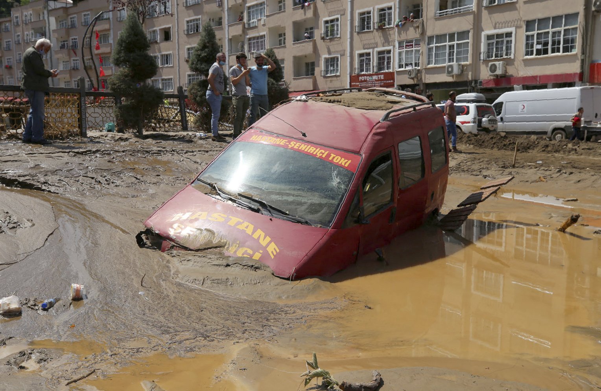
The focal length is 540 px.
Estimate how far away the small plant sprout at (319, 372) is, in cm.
288.9
